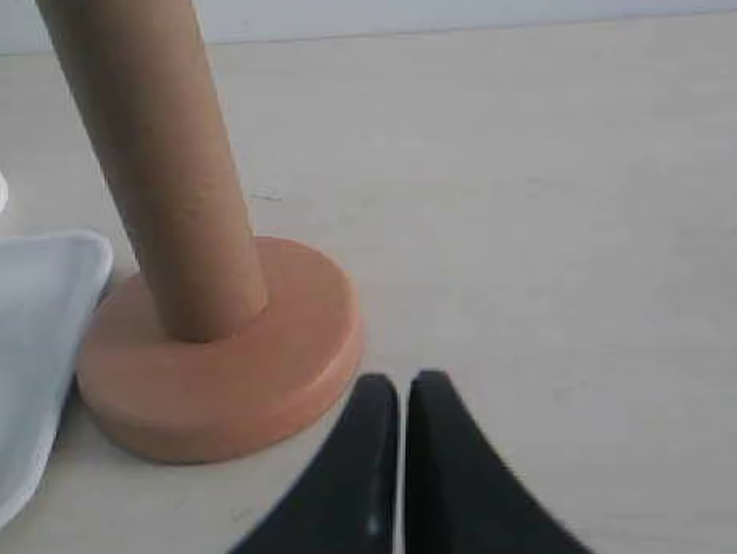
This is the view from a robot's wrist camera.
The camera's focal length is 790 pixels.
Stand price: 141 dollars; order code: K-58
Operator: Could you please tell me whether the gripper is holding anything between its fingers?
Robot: No, the gripper isn't holding anything.
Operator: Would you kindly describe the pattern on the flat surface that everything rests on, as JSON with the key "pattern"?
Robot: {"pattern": "faint wood grain"}
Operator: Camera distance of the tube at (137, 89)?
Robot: 272 mm
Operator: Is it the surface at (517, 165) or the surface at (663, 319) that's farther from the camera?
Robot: the surface at (517, 165)
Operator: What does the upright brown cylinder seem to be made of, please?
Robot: Probably cardboard
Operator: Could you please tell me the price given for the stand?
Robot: The stand's price is given as 141 dollars.
